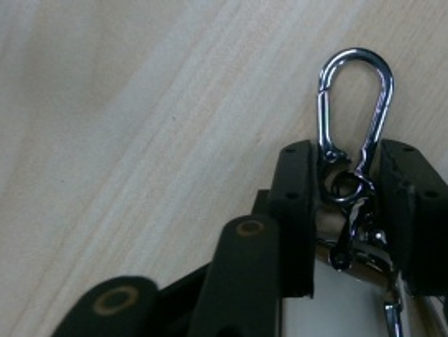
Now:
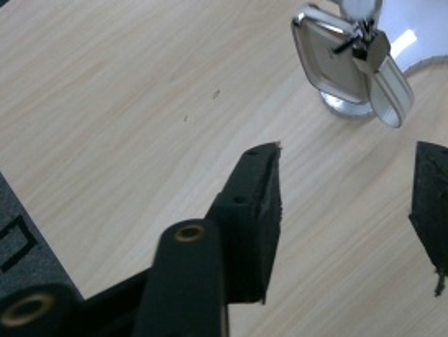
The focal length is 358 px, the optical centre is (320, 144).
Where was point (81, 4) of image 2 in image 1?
out of view
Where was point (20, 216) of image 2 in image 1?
out of view
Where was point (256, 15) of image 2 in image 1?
out of view
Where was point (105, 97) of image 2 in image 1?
out of view
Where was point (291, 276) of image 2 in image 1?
out of view
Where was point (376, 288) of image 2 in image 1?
out of view
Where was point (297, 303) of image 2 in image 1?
out of view
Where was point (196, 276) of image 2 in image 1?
on the gripper
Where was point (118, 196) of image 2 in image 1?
out of view
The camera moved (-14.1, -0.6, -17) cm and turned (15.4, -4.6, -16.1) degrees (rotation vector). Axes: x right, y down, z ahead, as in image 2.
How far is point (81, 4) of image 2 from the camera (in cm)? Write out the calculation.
Match in image 1: out of view, so can't triangulate
Depth by eye ≈ 33.0 cm
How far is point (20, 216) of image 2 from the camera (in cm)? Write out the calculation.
Match in image 1: out of view, so can't triangulate
Depth by eye ≈ 100.6 cm
